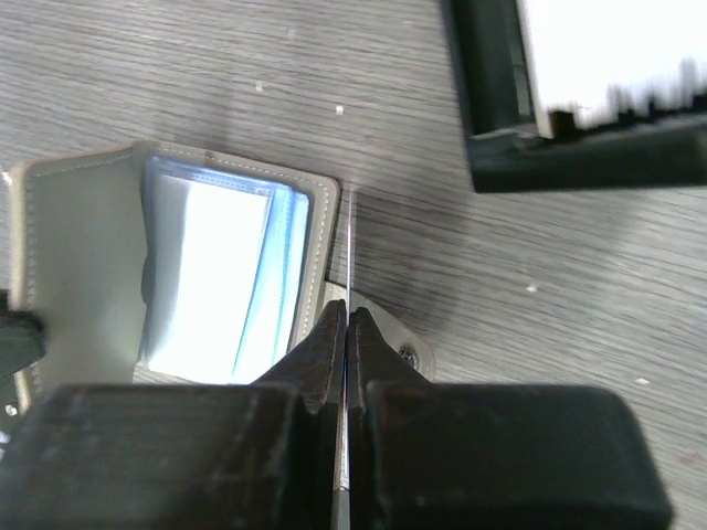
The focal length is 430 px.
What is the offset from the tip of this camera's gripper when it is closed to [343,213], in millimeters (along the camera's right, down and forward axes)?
(-2, -38, 20)

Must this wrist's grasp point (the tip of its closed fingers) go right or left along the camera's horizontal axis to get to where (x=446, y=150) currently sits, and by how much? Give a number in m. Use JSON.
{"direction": "right", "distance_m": 0.034}

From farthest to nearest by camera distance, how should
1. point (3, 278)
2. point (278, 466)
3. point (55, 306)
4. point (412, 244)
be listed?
point (3, 278), point (412, 244), point (55, 306), point (278, 466)

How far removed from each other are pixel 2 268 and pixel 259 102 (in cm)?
20.4

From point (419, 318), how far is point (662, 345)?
0.271 ft

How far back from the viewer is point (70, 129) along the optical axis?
8.11 inches

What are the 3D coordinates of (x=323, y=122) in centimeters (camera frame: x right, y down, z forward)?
(-1.2, -5.3, 16.2)

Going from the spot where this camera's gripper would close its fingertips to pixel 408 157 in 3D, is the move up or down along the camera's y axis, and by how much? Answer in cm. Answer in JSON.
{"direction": "up", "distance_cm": 5.6}

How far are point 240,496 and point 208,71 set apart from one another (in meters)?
0.18

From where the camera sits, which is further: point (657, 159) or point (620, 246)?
point (620, 246)

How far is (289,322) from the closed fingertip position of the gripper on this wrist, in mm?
43

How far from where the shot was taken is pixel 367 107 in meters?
0.15

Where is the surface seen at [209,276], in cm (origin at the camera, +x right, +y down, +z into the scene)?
(-6.3, 0.5, 18.6)

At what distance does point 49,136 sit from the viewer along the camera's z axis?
0.21m

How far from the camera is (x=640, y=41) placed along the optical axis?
0.08 meters

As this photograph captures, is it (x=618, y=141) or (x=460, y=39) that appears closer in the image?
(x=618, y=141)

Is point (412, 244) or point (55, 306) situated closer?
point (55, 306)

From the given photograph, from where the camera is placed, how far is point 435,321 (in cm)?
17.0

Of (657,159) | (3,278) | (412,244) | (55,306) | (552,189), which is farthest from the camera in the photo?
(3,278)

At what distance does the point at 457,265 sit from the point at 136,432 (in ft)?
0.46

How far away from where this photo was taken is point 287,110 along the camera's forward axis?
0.17 metres

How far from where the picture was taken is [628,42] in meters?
0.08

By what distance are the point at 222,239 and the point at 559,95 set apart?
136 mm

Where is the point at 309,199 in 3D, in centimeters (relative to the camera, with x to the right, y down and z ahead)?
(-1.8, -2.6, 17.0)

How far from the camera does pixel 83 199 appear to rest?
12.9cm

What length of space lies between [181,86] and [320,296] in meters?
0.10

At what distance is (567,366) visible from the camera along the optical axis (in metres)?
0.16
